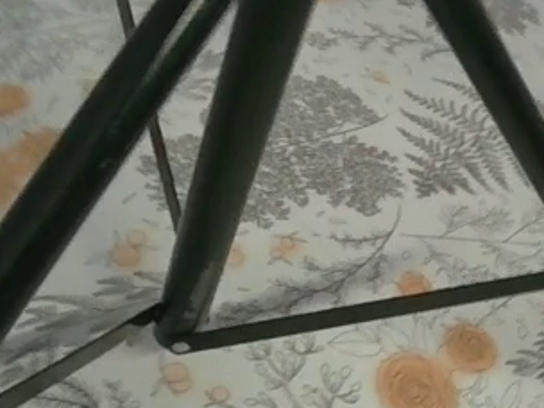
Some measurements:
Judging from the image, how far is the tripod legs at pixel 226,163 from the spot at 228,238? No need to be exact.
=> about 4 centimeters
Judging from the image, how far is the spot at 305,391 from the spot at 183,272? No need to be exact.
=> about 10 centimeters
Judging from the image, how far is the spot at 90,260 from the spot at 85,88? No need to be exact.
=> about 11 centimeters
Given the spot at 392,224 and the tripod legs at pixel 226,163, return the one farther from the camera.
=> the spot at 392,224
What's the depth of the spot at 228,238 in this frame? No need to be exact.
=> about 25 centimeters
